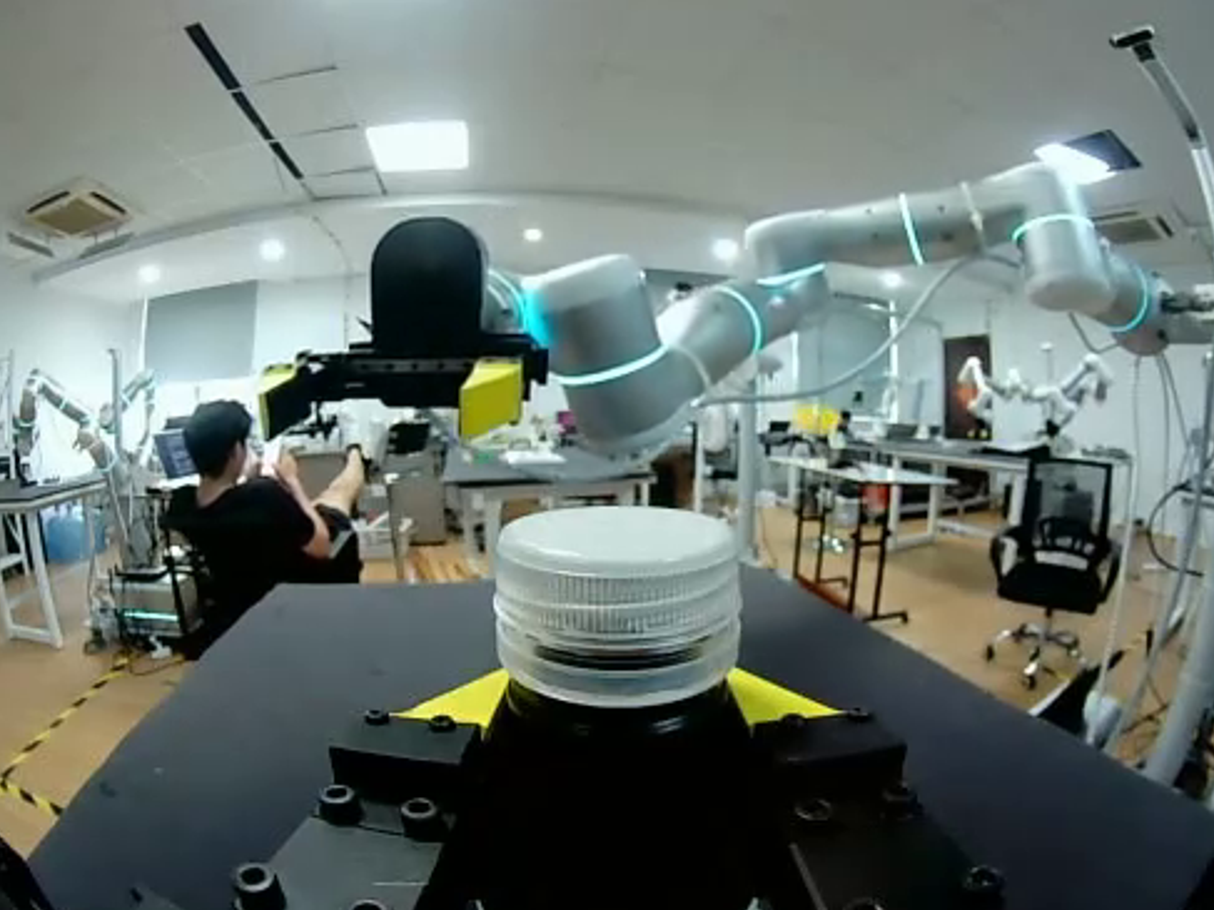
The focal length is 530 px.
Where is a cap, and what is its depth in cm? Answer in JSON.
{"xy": [614, 602], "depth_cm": 7.9}
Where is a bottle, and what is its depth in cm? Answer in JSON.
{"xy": [619, 851], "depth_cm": 7.3}
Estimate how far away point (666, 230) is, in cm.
321.3
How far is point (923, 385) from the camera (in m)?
4.405
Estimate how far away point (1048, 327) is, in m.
3.638
